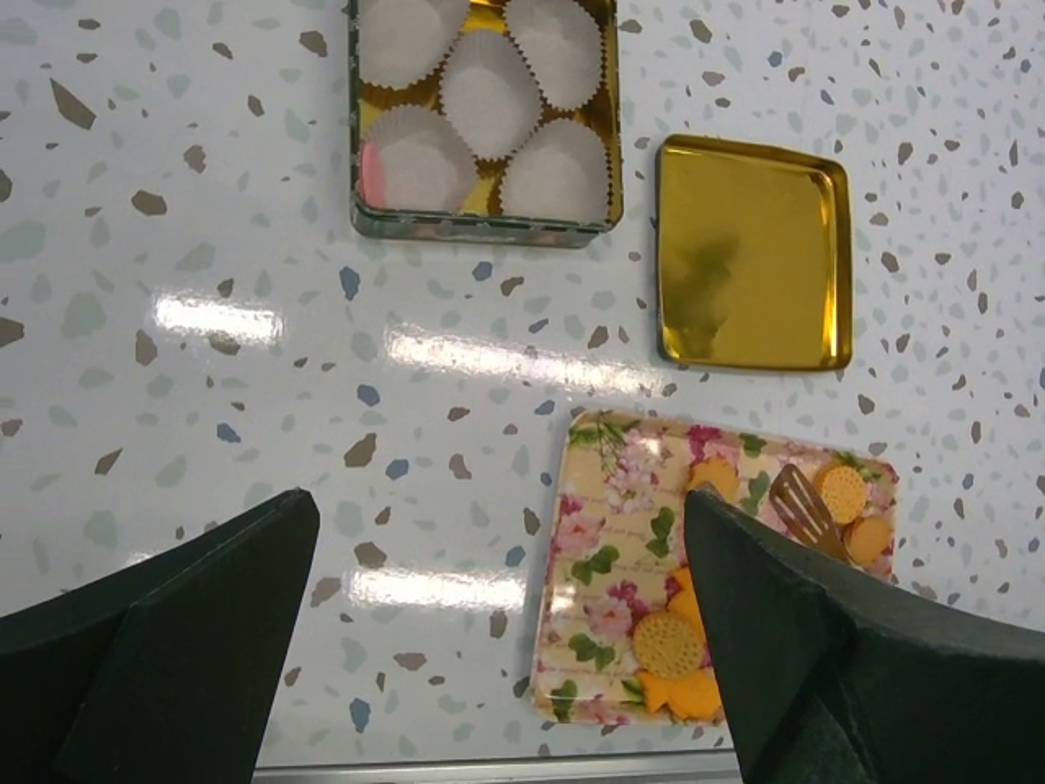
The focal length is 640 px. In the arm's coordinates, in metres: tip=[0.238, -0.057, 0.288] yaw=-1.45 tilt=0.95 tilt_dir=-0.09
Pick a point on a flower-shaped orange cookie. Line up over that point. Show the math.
Flower-shaped orange cookie: pixel (670, 637)
Spot straight below the gripper: (394, 465)
Offset right in the image ~ 0.186 m
Offset up in the image ~ -0.119 m
Image right, in the arm's axes = (cos(yaw), sin(yaw)) = (cos(-1.45), sin(-1.45)) = (0.121, -0.993)
Image up, in the arm's axes = (-sin(yaw), cos(yaw)) = (0.993, 0.121)
Move = offset right * image right + offset up * image up = 0.186 * (0.121, -0.993) + (-0.119) * (0.993, 0.121) = (-0.096, -0.199) m
New position = tip + move = (0.238, -0.057) + (-0.096, -0.199) = (0.142, -0.256) m
Distance to move = sqrt((-0.096)**2 + (-0.199)**2) = 0.221 m
Lined up before moving (within 0.02 m)? 0.221 >= 0.02, so no
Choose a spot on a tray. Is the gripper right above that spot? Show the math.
Tray: pixel (753, 237)
Spot straight below the gripper: (394, 465)
Offset right in the image ~ 0.277 m
Offset up in the image ~ 0.178 m
Image right, in the arm's axes = (cos(yaw), sin(yaw)) = (cos(-1.45), sin(-1.45)) = (0.121, -0.993)
Image up, in the arm's axes = (-sin(yaw), cos(yaw)) = (0.993, 0.121)
Move = offset right * image right + offset up * image up = 0.277 * (0.121, -0.993) + 0.178 * (0.993, 0.121) = (0.210, -0.254) m
New position = tip + move = (0.238, -0.057) + (0.210, -0.254) = (0.448, -0.311) m
Distance to move = sqrt(0.210**2 + (-0.254)**2) = 0.330 m
Lined up (within 0.02 m)? 0.330 >= 0.02, so no
